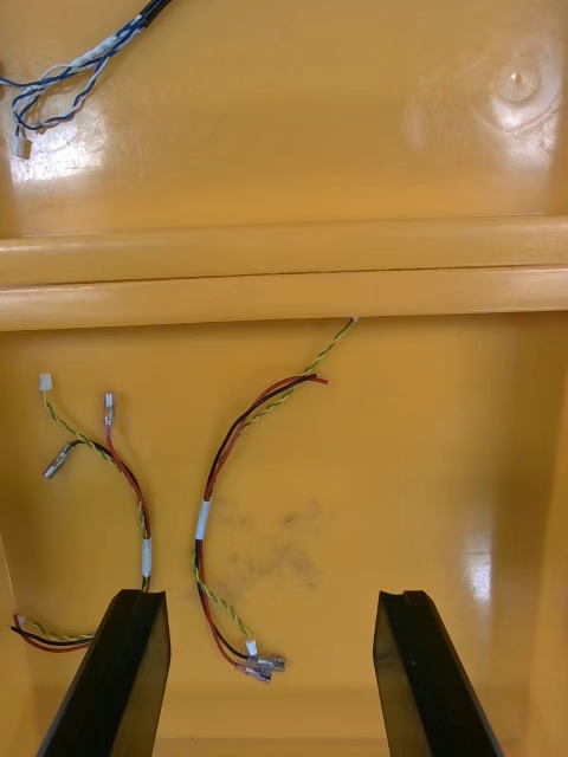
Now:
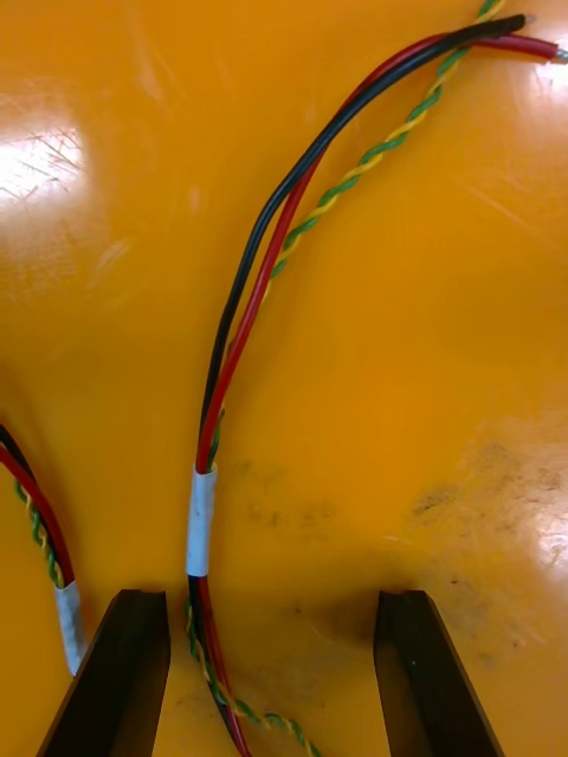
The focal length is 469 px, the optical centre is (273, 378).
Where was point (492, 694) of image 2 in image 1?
[313, 601]
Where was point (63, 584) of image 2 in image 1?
[147, 537]
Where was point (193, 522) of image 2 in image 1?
[200, 518]
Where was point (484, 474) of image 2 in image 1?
[308, 511]
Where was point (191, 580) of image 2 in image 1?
[196, 541]
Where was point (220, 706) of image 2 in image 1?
[201, 596]
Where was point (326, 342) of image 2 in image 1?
[253, 460]
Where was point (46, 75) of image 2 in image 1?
[170, 371]
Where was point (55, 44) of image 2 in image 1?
[174, 363]
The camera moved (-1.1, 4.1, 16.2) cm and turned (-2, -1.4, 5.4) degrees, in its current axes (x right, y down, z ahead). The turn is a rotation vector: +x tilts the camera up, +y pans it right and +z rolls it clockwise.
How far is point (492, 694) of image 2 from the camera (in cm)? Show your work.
Same point in image 1: (313, 601)
Lens distortion: too large to triangulate
Estimated depth: about 10.7 cm
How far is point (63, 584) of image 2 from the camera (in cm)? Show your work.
Same point in image 1: (147, 537)
Lens distortion: small
Without the rotation = (147, 537) rotated by (2, 1.4, -5.4) degrees = (175, 528)
Shift in x = 175 - 63 = 112 px
Pixels from centre = 175 - 273 = -98 px
Depth = (focal length * move right - pixels from centre * move ahead) / shift = (469 * (-1.1) - (-98) * 16.2) / 112 = (-515.9 - (-1587.6)) / 112 = 1071.7 / 112 = 9.6 cm
